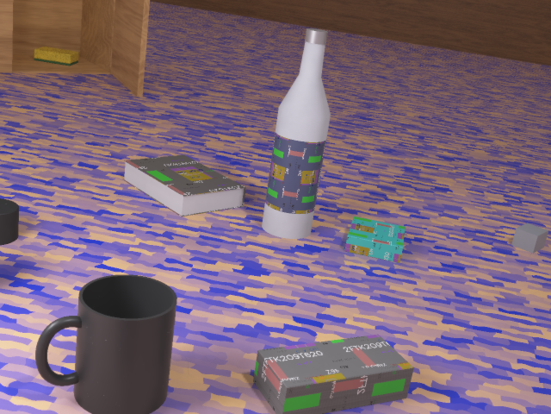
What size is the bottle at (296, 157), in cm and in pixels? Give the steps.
Actual span ≈ 30.4 cm
Edge pixels: (283, 237), (318, 29)
Span in pixels = √((318 − 283)² + (237 − 29)²) = 211 px
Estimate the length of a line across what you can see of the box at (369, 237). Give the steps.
Actual span ≈ 7.9 cm
Edge pixels: (348, 233), (402, 245)
Span in pixels = √((402 − 348)² + (245 − 233)²) = 55 px
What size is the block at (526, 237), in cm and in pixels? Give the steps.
Actual span ≈ 5.1 cm
Edge pixels: (515, 233), (544, 243)
Span in pixels = √((544 − 515)² + (243 − 233)²) = 31 px
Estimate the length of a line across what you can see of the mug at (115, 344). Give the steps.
Actual span ≈ 11.2 cm
Edge pixels: (40, 336), (171, 350)
Span in pixels = √((171 − 40)² + (350 − 336)²) = 132 px
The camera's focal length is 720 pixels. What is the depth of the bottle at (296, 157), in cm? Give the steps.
Depth = focal length × actual span / span in pixels = 720 × 30.4 / 211 = 103.7 cm
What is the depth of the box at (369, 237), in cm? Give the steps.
Depth = focal length × actual span / span in pixels = 720 × 7.9 / 55 = 103.4 cm
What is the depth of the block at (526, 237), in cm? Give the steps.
Depth = focal length × actual span / span in pixels = 720 × 5.1 / 31 = 118.5 cm
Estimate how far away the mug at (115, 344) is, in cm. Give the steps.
Depth = focal length × actual span / span in pixels = 720 × 11.2 / 132 = 61.1 cm
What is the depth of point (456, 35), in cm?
392.1
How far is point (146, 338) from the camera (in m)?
0.609
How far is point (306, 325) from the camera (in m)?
0.833
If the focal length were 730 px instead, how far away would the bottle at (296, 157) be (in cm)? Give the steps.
Depth = focal length × actual span / span in pixels = 730 × 30.4 / 211 = 105.2 cm
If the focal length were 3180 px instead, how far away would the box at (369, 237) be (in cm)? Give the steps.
Depth = focal length × actual span / span in pixels = 3180 × 7.9 / 55 = 456.8 cm
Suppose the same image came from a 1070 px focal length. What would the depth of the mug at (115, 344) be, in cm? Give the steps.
Depth = focal length × actual span / span in pixels = 1070 × 11.2 / 132 = 90.8 cm
